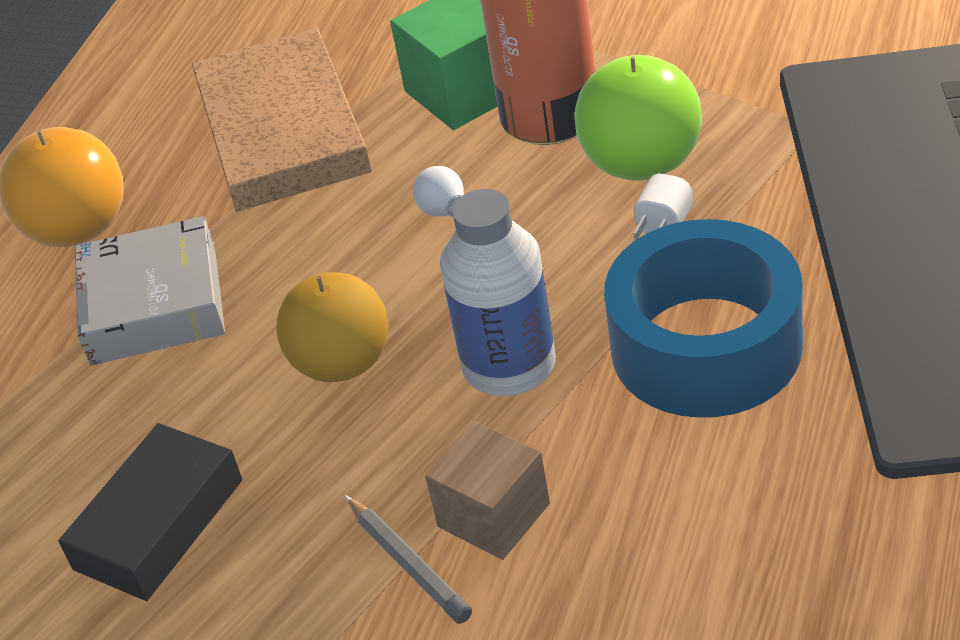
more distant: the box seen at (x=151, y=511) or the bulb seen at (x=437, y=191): the bulb
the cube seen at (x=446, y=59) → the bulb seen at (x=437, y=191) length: 9.8 centimetres
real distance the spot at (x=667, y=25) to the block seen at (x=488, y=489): 45.3 centimetres
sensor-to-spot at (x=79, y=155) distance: 106.2 centimetres
